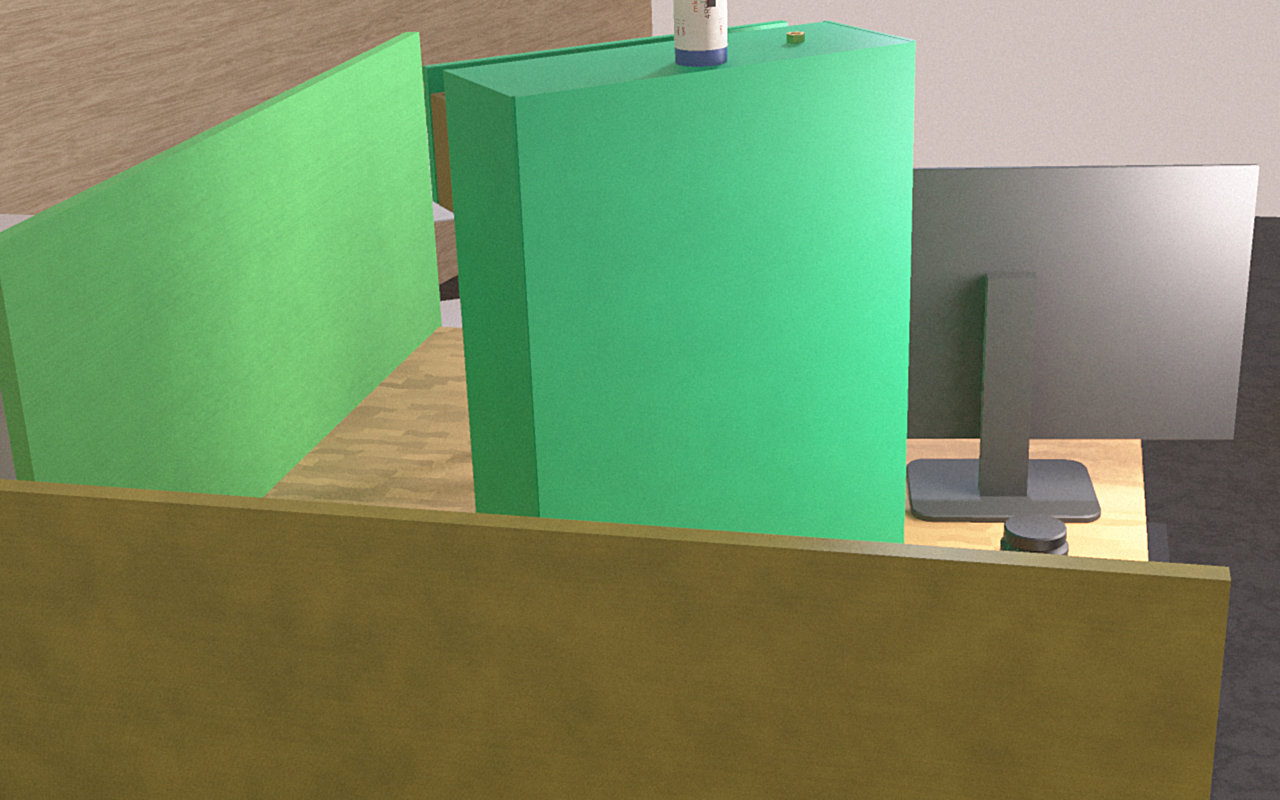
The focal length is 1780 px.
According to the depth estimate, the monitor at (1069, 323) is two hundred five centimetres from the camera.
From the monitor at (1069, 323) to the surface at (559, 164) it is seventy-five centimetres.
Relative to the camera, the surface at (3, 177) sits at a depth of three hundred ninety-three centimetres.
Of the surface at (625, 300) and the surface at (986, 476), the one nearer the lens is the surface at (625, 300).
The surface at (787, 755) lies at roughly one hundred twenty-nine centimetres from the camera.
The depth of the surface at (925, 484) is two hundred fifteen centimetres.
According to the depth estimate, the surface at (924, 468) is two hundred nineteen centimetres from the camera.
